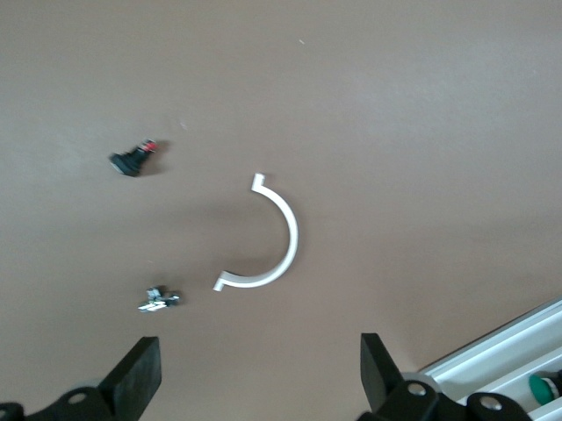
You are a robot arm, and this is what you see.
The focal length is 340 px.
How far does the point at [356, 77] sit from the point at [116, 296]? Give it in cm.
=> ~51.1 cm
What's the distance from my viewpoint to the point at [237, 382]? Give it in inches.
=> Approximately 22.9 in.
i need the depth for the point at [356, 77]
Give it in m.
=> The camera is 0.480 m from the point at [356, 77].
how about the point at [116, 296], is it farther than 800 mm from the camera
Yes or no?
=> No
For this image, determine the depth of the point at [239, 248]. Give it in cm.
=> That's 53.6 cm.
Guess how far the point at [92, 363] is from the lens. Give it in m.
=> It's about 0.589 m away.
